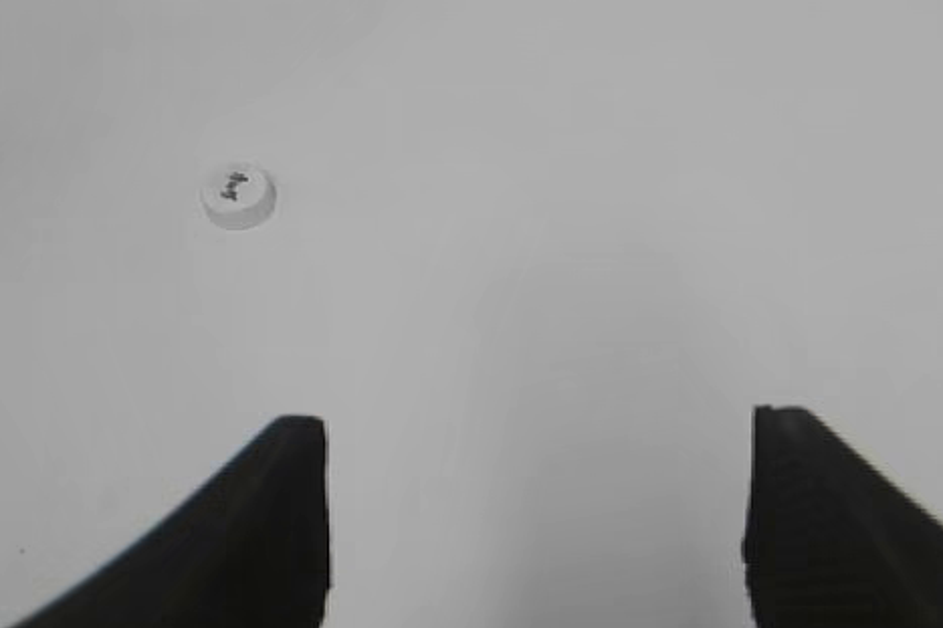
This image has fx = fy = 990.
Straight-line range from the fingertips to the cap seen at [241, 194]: 35.7 centimeters.
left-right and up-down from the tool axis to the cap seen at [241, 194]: Left by 13.0 centimeters, then down by 7.7 centimeters.
